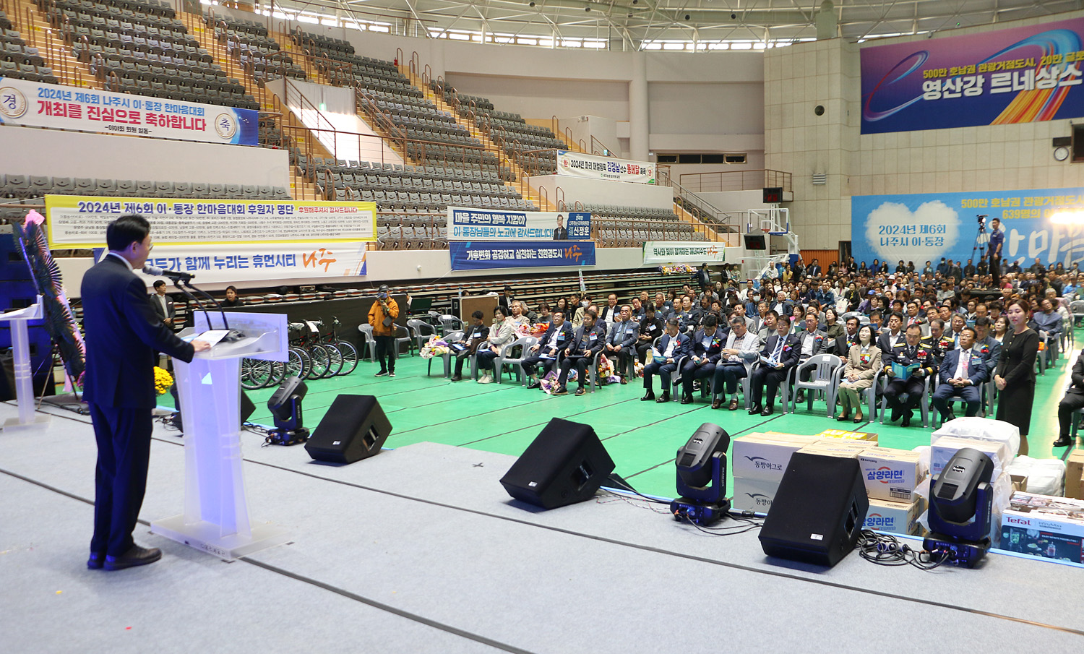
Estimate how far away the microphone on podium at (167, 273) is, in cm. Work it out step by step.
Edges: (142, 268), (191, 279)
True size: about 24.4 cm
Size in pixels = sqrt((191 - 142)^2 + (279 - 268)^2) = 50 px
Focal length: about 740 px
Distance from the camera = focal length * true size / size in pixels = 740 * 24.4 / 50 = 361.1 cm
